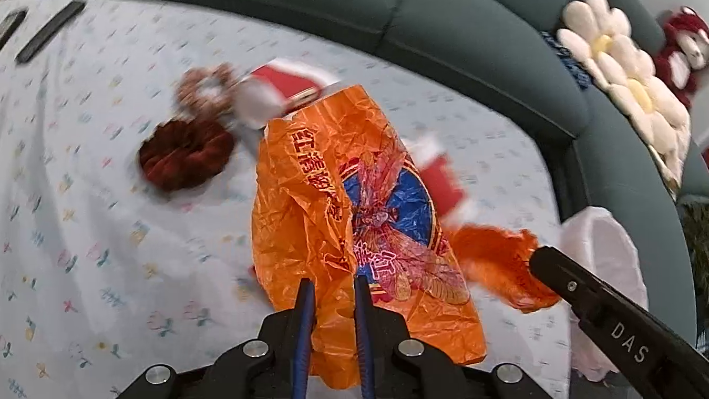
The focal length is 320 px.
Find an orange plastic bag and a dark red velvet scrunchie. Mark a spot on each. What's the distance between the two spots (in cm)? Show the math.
Orange plastic bag: pixel (338, 151), depth ≈ 16.1 cm
Dark red velvet scrunchie: pixel (184, 154), depth ≈ 24.3 cm
Offset across the image ≈ 12.5 cm
Depth offset = 24.3 - 16.1 = 8.2 cm
Straight-line distance = √(offset across the image² + depth offset²) = √(12.5² + 8.2²) = 14.9 cm
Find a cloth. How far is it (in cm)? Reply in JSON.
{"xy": [61, 246], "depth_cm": 19.9}
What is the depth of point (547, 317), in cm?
29.8
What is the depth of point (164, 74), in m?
0.31
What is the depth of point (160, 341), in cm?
19.7
